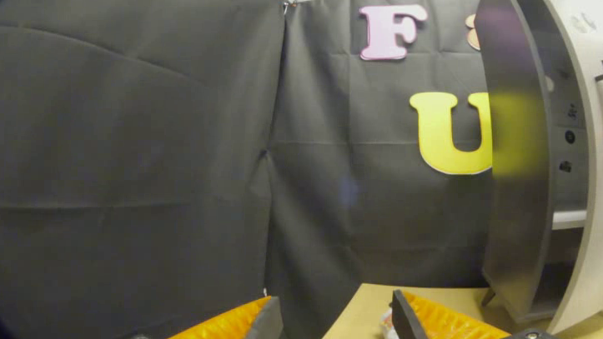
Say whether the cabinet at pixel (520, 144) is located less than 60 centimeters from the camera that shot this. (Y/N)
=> Y.
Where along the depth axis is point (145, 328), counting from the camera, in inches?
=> 18.5 inches from the camera.
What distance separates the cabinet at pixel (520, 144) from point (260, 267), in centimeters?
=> Roughly 87.9 centimeters in a straight line.
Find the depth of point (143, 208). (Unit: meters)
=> Estimated at 0.544 meters.
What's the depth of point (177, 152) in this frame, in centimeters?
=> That's 64.1 centimeters.
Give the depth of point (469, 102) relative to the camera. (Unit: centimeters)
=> Somewhere near 74.3 centimeters.
